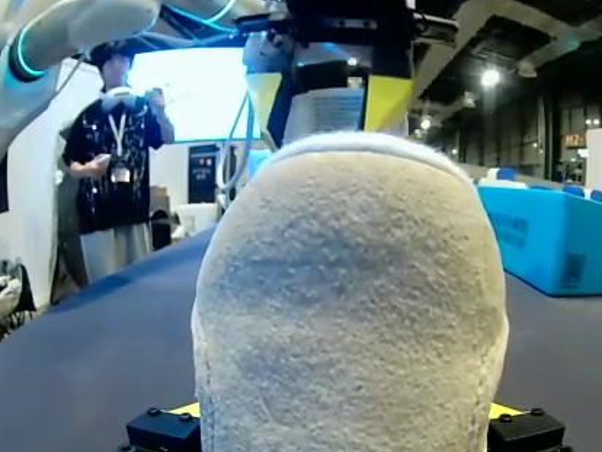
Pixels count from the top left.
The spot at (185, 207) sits 177 inches from the camera.
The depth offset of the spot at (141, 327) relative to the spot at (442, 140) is -235 inches.
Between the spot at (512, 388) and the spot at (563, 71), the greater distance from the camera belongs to the spot at (563, 71).
